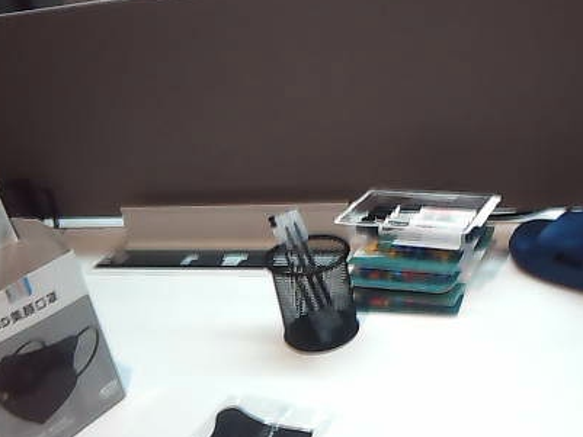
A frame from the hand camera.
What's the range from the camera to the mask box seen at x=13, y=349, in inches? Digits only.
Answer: 23.1
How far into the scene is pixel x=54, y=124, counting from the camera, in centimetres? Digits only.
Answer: 106.2
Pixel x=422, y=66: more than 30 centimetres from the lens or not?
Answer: Yep.
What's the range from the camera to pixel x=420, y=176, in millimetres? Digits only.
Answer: 877
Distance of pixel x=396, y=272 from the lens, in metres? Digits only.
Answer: 0.733
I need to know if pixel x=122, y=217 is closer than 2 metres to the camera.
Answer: Yep.
